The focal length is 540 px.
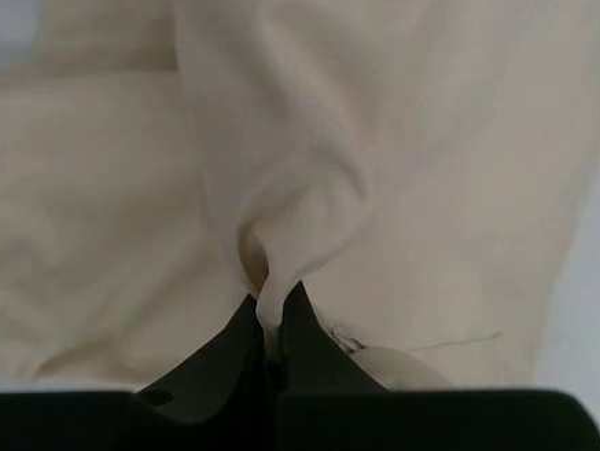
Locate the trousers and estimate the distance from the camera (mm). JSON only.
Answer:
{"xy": [405, 94], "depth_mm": 261}

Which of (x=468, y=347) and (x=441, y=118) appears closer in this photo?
(x=441, y=118)

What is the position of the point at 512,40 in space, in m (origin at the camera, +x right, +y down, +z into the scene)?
(0.119, -0.103, 0.300)

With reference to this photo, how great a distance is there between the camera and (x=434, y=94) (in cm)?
27.4

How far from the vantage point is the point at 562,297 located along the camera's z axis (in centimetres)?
38.1

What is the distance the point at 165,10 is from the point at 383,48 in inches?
5.35

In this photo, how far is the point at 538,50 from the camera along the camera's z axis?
12.37 inches

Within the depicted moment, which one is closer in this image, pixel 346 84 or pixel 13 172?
pixel 346 84

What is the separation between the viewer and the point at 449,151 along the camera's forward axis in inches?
11.58

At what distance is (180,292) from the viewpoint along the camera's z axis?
322 mm

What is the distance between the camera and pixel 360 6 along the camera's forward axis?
235mm

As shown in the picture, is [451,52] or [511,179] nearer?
[451,52]

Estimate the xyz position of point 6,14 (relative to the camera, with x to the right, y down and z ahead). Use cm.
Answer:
(-16.7, -11.9, 30.1)

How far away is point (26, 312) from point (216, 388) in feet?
0.926

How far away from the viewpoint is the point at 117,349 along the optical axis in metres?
0.320

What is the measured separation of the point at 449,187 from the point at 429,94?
57 millimetres

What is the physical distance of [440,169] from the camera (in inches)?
11.56

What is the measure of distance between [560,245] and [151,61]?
0.290 m
